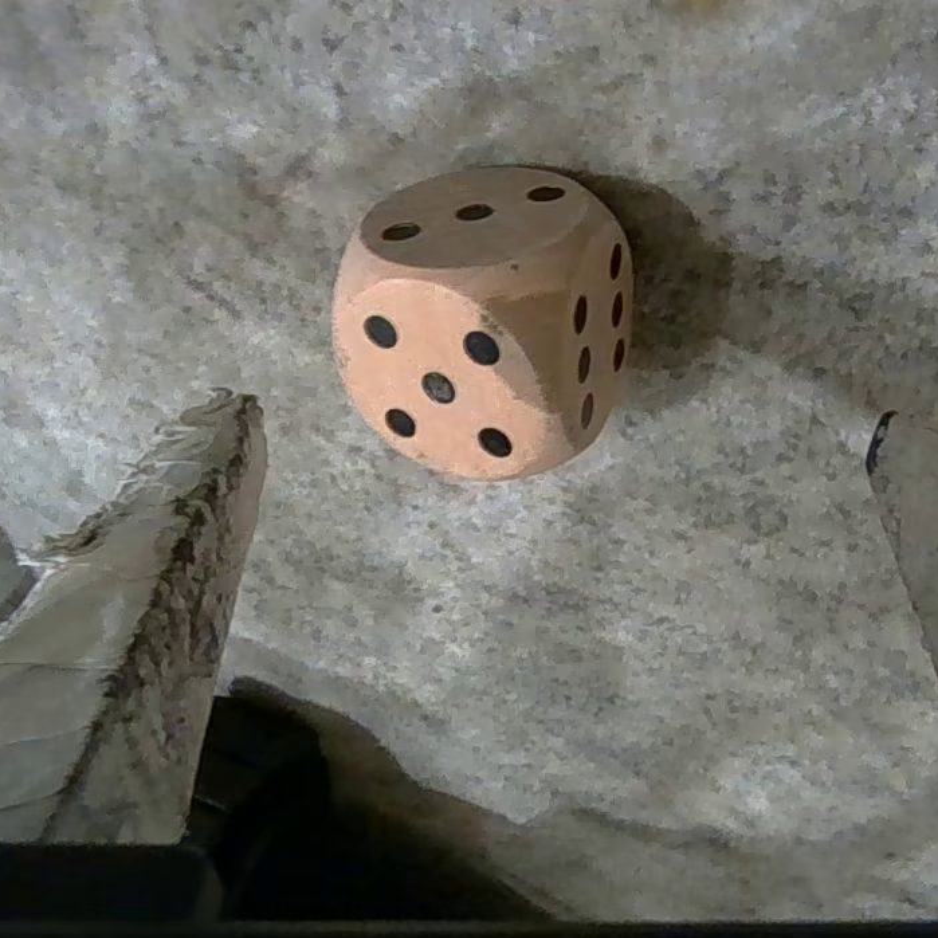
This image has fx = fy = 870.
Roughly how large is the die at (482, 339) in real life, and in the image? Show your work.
Physical size ≈ 6.6 cm
Edge pixels: (482, 168), (482, 479)
Size in pixels = 479 - 168 = 311 px
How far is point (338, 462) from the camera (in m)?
0.277
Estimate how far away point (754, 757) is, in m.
0.290
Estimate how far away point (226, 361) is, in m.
0.265
